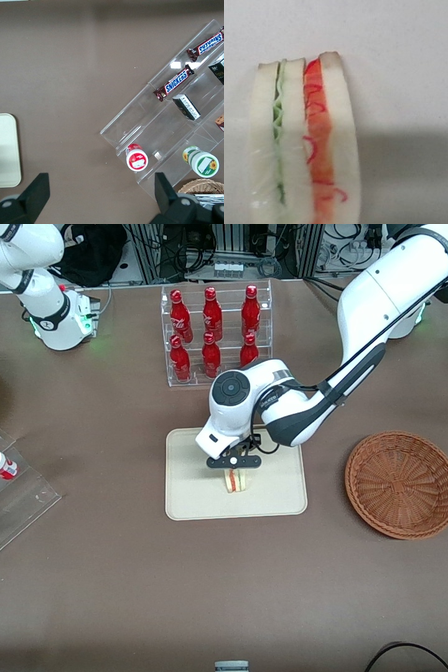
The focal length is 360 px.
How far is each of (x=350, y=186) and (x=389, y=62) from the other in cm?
8.7

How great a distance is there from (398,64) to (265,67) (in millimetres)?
75

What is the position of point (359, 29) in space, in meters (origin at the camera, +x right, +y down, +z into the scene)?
(0.013, -0.046, 0.208)

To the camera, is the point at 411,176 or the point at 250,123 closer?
the point at 250,123

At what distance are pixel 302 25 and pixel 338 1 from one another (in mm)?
24

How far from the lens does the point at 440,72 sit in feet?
0.692

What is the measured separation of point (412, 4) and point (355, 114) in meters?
0.069

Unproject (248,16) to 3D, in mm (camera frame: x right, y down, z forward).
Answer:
(-48, -53, 206)

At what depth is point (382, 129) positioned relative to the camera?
214 millimetres

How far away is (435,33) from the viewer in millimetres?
209

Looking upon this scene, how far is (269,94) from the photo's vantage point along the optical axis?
17.4cm

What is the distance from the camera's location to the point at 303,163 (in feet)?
0.495

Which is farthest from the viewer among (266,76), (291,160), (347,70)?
(347,70)

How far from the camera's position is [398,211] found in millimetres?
219

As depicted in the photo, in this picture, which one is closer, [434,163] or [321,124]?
[321,124]

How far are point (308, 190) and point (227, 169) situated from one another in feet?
0.283

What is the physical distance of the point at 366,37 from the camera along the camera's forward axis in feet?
0.683

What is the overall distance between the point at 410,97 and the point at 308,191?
0.093 m

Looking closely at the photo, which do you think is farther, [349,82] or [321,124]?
[349,82]

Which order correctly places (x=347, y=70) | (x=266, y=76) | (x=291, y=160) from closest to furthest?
(x=291, y=160), (x=266, y=76), (x=347, y=70)

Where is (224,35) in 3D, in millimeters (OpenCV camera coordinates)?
(-62, -43, 207)

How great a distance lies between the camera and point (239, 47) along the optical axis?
0.208m

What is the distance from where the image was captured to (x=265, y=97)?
0.172m
